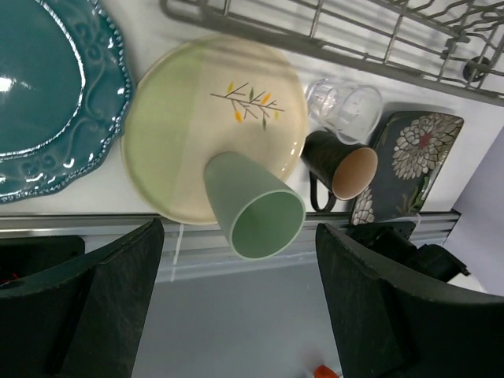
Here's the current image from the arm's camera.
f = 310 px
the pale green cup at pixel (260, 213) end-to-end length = 12 cm
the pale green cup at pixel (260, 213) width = 7 cm
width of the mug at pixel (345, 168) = 8 cm
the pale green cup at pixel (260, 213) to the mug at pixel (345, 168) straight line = 11 cm
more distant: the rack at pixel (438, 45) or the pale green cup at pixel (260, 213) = The rack
